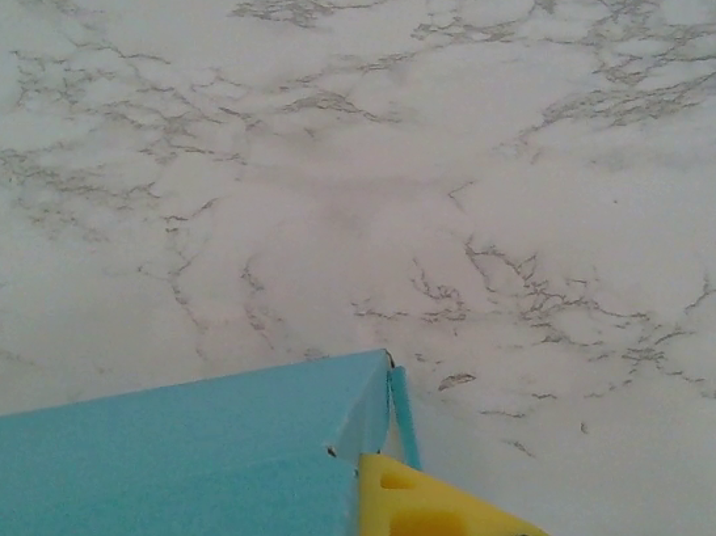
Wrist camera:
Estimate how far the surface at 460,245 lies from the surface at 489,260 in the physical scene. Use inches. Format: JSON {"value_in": 0.6}
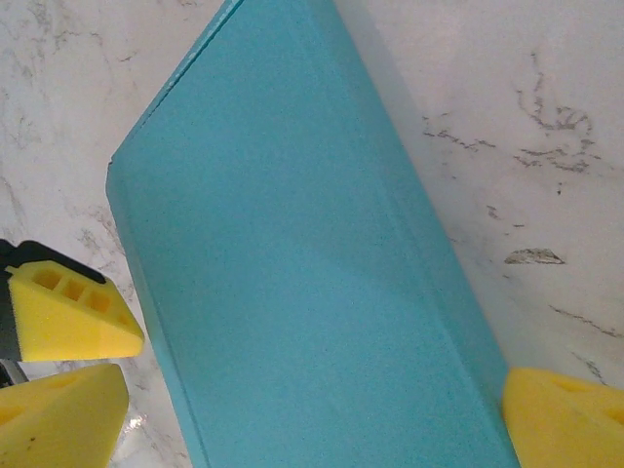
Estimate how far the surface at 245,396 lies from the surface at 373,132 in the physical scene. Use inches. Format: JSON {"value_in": 4.3}
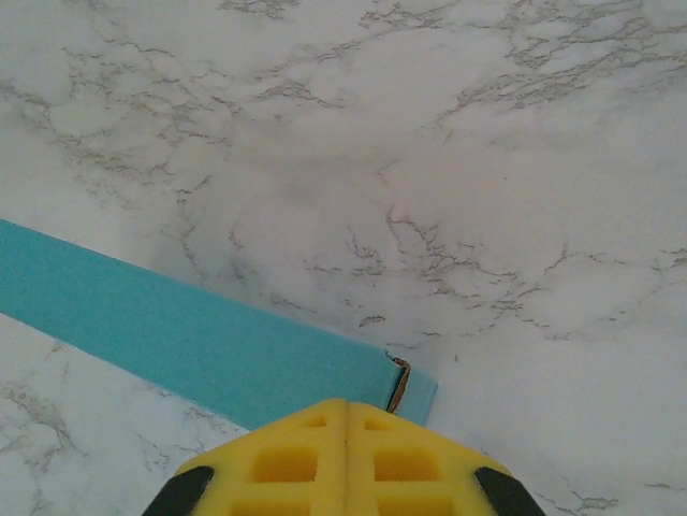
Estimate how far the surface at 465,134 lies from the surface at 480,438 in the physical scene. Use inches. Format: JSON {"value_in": 6.3}
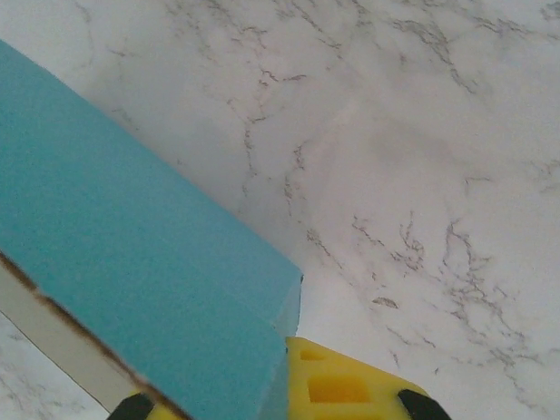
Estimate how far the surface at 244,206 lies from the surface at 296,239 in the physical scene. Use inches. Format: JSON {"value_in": 1.5}
